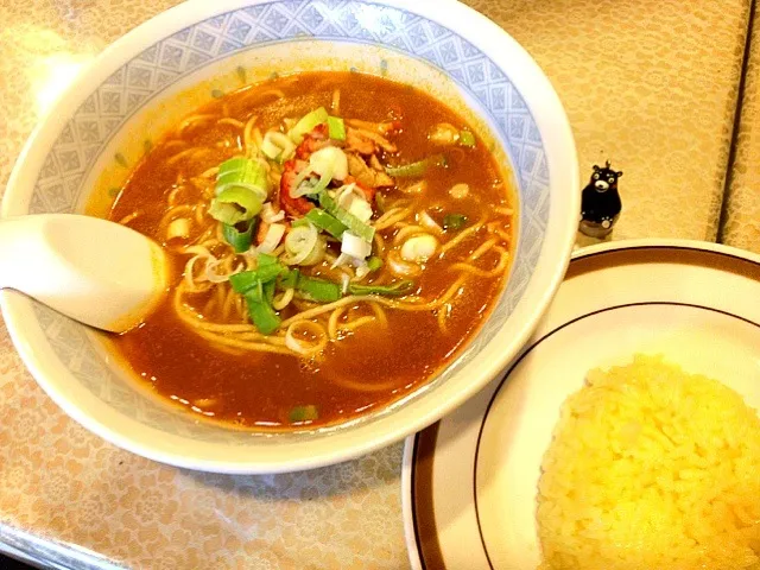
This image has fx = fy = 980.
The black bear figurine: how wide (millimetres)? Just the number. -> 16
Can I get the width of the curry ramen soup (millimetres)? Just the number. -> 159
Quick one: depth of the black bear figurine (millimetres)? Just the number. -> 384
